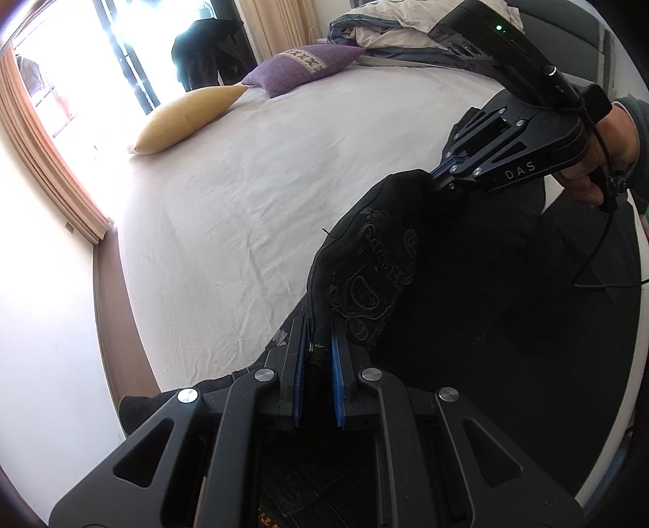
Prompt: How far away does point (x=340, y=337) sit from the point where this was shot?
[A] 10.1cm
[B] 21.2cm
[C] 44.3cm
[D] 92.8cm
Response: A

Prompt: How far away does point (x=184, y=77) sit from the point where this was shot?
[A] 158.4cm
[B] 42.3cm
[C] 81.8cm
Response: A

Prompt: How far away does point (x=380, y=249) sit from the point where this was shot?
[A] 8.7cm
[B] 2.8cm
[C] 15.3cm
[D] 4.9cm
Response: C

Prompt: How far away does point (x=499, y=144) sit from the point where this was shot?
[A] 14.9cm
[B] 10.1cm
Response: B

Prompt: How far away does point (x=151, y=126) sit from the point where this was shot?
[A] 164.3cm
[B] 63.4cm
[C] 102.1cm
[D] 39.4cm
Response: B

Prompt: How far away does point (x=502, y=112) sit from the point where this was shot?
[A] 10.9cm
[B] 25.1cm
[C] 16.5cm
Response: A

